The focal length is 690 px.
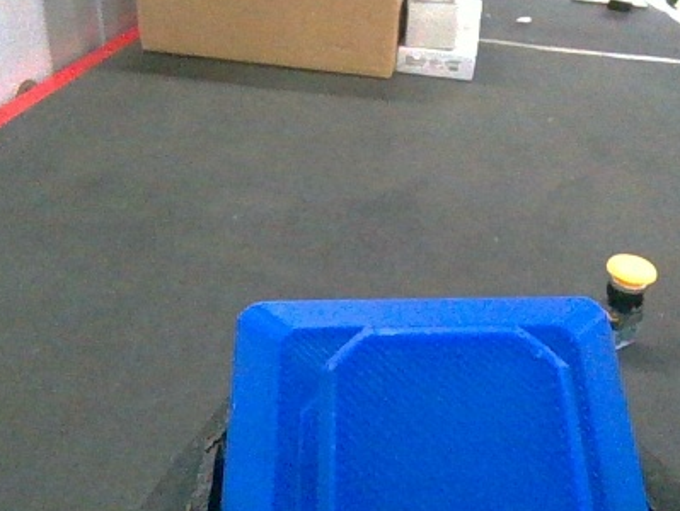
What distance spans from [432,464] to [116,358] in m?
0.522

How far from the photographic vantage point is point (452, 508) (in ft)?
0.217

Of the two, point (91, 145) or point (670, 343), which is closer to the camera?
point (670, 343)

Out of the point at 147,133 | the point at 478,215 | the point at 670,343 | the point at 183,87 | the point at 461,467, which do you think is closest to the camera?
the point at 461,467

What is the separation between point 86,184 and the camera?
81.7cm

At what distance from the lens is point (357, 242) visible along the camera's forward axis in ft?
2.400

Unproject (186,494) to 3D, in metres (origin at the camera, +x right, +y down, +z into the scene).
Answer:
(-0.016, 0.025, 0.072)

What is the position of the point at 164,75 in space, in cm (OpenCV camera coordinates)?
(-29.4, -30.2, 117.2)

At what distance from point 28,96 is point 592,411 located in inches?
44.57

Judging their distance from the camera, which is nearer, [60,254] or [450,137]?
[60,254]

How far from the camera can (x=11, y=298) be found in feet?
2.018

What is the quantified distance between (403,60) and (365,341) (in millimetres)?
1242

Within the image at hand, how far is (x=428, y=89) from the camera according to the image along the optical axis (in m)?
1.194

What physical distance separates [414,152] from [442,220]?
7.81 inches

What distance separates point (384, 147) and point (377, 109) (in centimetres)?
15.3

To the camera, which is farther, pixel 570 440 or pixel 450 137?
pixel 450 137

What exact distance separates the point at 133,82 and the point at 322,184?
46.8cm

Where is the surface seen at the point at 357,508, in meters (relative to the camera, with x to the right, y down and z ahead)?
(0.002, 0.025, 0.066)

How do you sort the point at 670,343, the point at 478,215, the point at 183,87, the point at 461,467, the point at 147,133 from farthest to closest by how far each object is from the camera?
the point at 183,87 → the point at 147,133 → the point at 478,215 → the point at 670,343 → the point at 461,467

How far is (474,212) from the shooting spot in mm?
808

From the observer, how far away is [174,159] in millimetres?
888

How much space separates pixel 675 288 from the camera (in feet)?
2.235

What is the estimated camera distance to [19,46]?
1058mm
